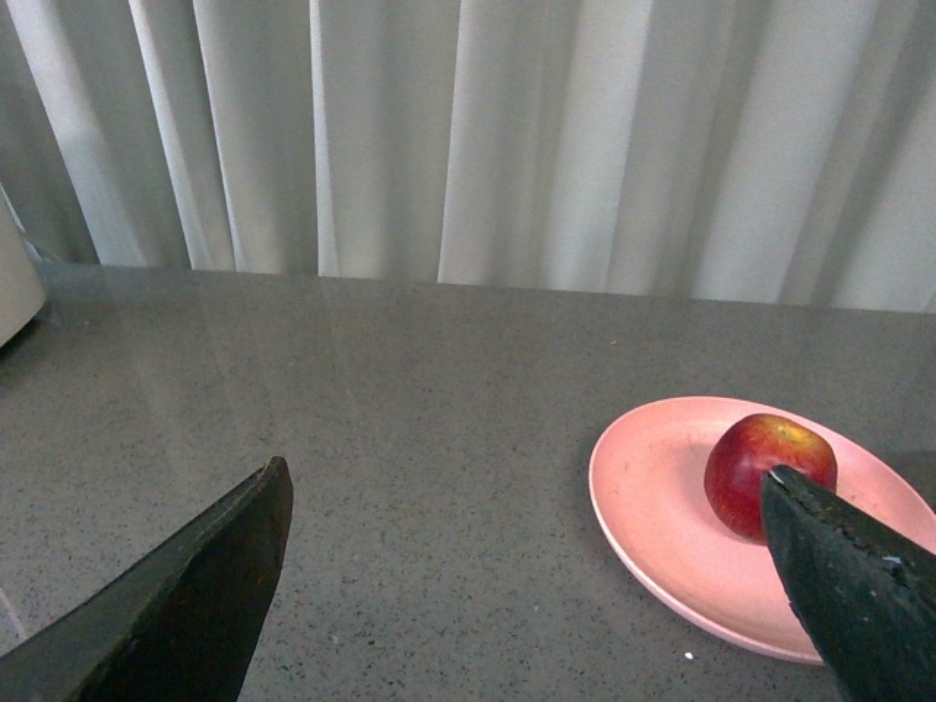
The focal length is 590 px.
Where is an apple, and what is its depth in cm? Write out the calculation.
Pixel: (762, 442)
Edge pixels: (714, 509), (816, 433)
Size in the image = √((816 − 714)² + (509 − 433)²) = 127 px
Actual size ≈ 8.1 cm
Depth = focal length × actual size ÷ size in the image = 590 × 8.1 ÷ 127 = 37.6 cm
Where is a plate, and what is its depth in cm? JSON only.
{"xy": [712, 576], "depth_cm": 36.5}
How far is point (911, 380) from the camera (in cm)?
55.9
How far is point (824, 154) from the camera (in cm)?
60.5
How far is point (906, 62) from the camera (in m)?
0.57
